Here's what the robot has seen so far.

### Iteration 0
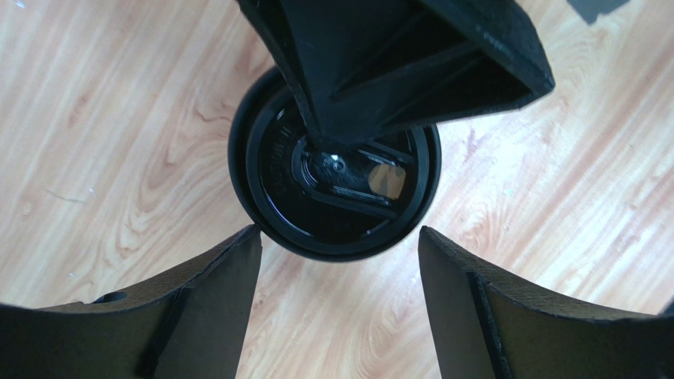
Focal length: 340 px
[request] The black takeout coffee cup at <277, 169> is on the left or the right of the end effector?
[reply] Left.

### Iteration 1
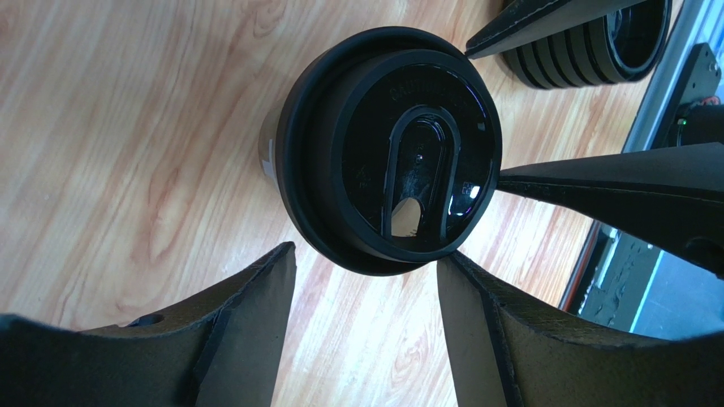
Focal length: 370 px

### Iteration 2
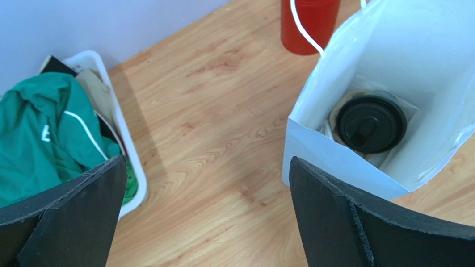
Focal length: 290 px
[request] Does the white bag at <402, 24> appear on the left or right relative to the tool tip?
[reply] Right.
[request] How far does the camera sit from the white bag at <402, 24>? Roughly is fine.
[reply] ~350 mm.
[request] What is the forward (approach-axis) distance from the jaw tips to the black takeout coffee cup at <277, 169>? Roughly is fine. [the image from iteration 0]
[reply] ~9 mm.
